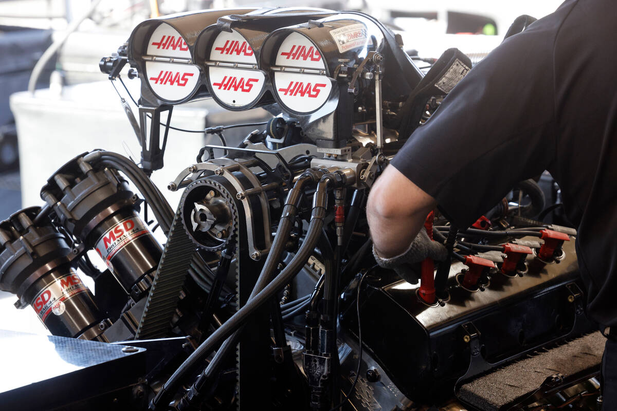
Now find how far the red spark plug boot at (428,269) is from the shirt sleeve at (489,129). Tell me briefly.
0.44m

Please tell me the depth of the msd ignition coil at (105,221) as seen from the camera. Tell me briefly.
Estimated at 1.79m.

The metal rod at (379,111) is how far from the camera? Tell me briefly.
Its depth is about 1.61m.

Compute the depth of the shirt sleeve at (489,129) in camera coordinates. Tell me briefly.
Maybe 1.26m.

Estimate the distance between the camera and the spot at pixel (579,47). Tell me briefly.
Roughly 1.24m from the viewpoint.

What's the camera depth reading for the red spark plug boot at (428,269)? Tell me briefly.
It's 1.65m away.

